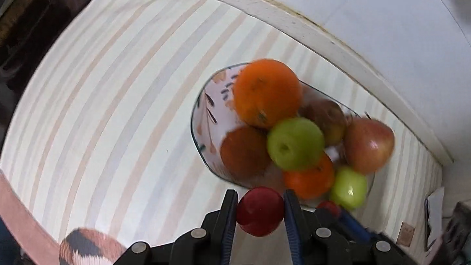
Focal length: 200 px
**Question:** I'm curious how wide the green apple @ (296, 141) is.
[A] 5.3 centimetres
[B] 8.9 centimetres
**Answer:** [A] 5.3 centimetres

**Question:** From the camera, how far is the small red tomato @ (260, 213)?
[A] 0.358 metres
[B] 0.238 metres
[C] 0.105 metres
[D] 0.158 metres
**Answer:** [C] 0.105 metres

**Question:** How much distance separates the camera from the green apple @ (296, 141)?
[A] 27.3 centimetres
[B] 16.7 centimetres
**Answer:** [B] 16.7 centimetres

